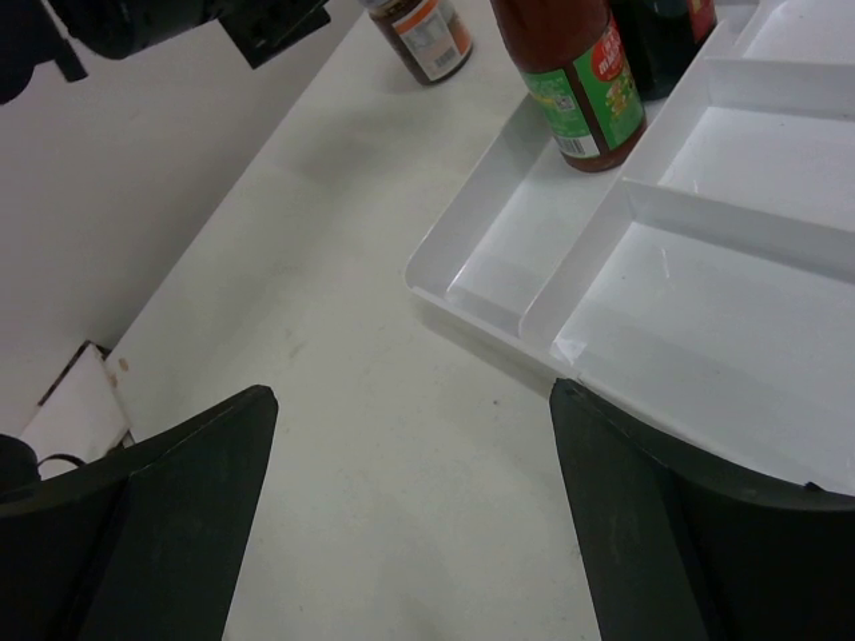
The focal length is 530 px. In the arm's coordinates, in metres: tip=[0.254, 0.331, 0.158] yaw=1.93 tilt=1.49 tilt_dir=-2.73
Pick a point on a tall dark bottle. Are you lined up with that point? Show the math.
Tall dark bottle: at (663, 32)
Where the gripper would land if lowered vertically: (576, 503)
Offset right in the picture ≈ 0.108 m
Offset up in the picture ≈ 0.223 m
Picture right, in the arm's axes = (cos(yaw), sin(yaw)) = (cos(1.93), sin(1.93)) = (-0.352, 0.936)
Picture up, in the arm's axes = (-sin(yaw), cos(yaw)) = (-0.936, -0.352)
Move = offset right · picture right + offset up · picture up = 0.108 · (-0.352, 0.936) + 0.223 · (-0.936, -0.352) = (-0.247, 0.023) m
New position = tip + move = (0.254, 0.331) + (-0.247, 0.023) = (0.007, 0.354) m
Distance to move = √((-0.247)² + 0.023²) = 0.248 m
Lined up (within 0.02 m)? 0.248 ≥ 0.02, so no
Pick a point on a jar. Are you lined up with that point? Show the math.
Jar: at (422, 30)
Where the gripper would land if lowered vertically: (576, 503)
Offset right in the picture ≈ -0.040 m
Offset up in the picture ≈ 0.368 m
Picture right, in the arm's axes = (cos(yaw), sin(yaw)) = (cos(1.93), sin(1.93)) = (-0.352, 0.936)
Picture up, in the arm's axes = (-sin(yaw), cos(yaw)) = (-0.936, -0.352)
Move = offset right · picture right + offset up · picture up = -0.040 · (-0.352, 0.936) + 0.368 · (-0.936, -0.352) = (-0.330, -0.167) m
New position = tip + move = (0.254, 0.331) + (-0.330, -0.167) = (-0.076, 0.164) m
Distance to move = √((-0.330)² + (-0.167)²) = 0.370 m
Lined up (within 0.02 m)? 0.370 ≥ 0.02, so no
